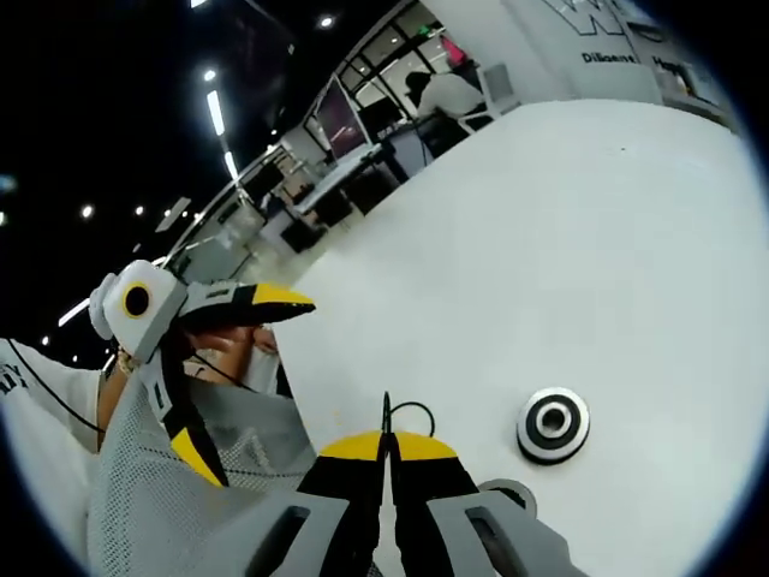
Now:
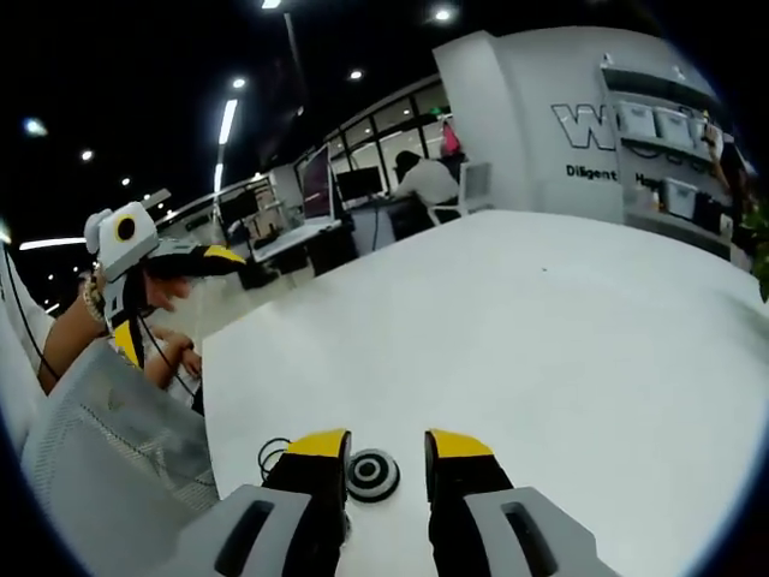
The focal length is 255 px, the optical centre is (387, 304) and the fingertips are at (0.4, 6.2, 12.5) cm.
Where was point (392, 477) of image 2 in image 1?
[584, 428]
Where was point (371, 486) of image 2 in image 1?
[557, 442]
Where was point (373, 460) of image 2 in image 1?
[560, 405]
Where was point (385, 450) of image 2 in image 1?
[570, 388]
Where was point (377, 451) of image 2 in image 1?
[563, 390]
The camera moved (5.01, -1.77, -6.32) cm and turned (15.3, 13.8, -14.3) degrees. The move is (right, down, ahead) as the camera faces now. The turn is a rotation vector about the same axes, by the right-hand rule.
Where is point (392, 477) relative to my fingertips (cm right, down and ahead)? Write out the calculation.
Same point in image 1: (584, 428)
Lens distortion: too large to triangulate
Estimated depth ≈ 15.2 cm
Right of the camera ≈ 0.3 cm
Down from the camera ≈ 12.4 cm
From the fingertips = (right, down, depth) − fingertips = (0.3, 12.4, 15.2) − (0.4, 6.2, 12.5) = (-0.1, 6.2, 2.7) cm
Between the fingers? no
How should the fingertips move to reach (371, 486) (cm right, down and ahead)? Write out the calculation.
Same point in image 1: (557, 442)
Lens distortion: too large to triangulate
Estimated depth ≈ 14.8 cm
Right of the camera ≈ -1.1 cm
Down from the camera ≈ 12.9 cm
From the fingertips = (right, down, depth) − fingertips = (-1.1, 12.9, 14.8) − (0.4, 6.2, 12.5) = (-1.5, 6.7, 2.3) cm
Between the fingers? no
